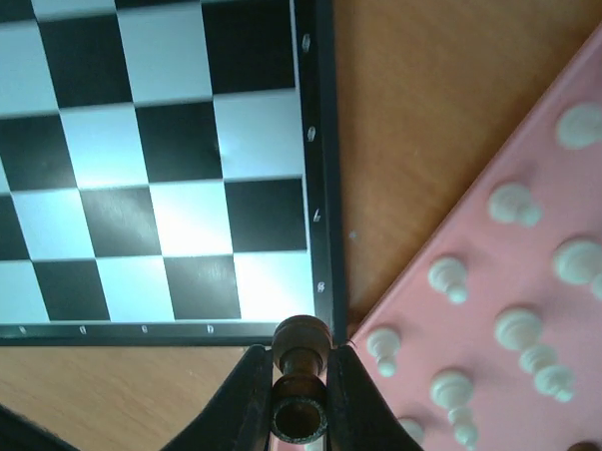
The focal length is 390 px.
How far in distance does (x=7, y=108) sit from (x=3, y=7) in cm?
3.6

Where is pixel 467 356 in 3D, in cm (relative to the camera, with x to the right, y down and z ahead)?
(7.9, 6.2, 18.3)

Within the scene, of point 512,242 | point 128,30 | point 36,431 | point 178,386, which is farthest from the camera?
point 36,431

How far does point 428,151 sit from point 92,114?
0.135 metres

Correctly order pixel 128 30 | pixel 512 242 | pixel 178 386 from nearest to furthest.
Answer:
pixel 128 30 < pixel 512 242 < pixel 178 386

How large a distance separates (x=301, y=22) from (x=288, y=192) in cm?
6.1

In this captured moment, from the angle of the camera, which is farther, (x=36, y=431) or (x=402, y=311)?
(x=36, y=431)

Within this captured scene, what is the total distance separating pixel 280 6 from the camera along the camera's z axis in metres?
0.135

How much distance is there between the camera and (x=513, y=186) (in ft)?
0.511

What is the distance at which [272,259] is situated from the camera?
165 mm

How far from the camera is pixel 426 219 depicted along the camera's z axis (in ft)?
0.553

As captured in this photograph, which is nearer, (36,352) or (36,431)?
(36,352)

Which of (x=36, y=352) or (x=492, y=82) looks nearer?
(x=492, y=82)

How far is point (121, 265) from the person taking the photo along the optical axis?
0.564 feet

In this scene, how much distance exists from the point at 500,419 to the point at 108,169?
21.8cm

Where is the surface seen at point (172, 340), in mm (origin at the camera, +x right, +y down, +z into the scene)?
(-60, 54, 181)

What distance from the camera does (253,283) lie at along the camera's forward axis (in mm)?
169

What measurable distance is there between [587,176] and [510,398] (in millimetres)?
110

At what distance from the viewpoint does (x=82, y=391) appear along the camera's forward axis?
0.714 feet

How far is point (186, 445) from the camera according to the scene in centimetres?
5.2

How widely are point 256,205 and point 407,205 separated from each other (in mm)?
64

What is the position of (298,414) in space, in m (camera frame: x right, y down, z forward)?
(-0.001, 0.038, 0.079)

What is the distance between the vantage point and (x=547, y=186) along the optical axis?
0.156 metres
